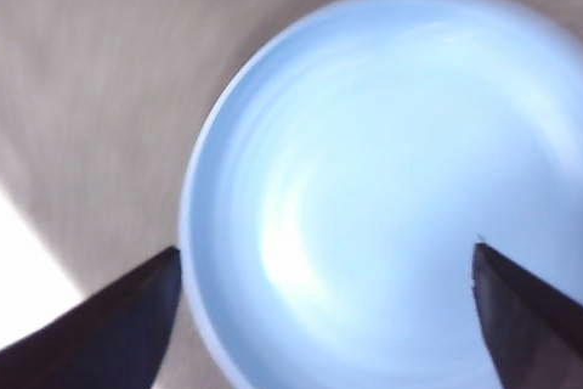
- Quick one: is the blue plate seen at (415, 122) leftward of the tool tip?
A. No
B. Yes
- A.
